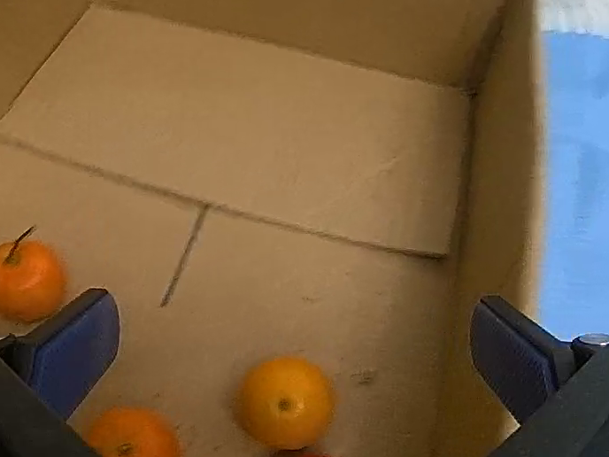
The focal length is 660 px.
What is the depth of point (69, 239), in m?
0.321
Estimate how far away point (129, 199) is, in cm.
34.1
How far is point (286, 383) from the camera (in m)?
0.242
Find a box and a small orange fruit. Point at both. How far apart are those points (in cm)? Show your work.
Box: at (269, 123), depth ≈ 38.1 cm
Small orange fruit: at (284, 398), depth ≈ 23.8 cm
Difference in the image plane ≈ 10.9 cm
Depth difference = 38.1 - 23.8 = 14.3 cm
Distance = sqrt(difference in the image plane^2 + depth difference^2) = sqrt(10.9^2 + 14.3^2) = 18.0 cm
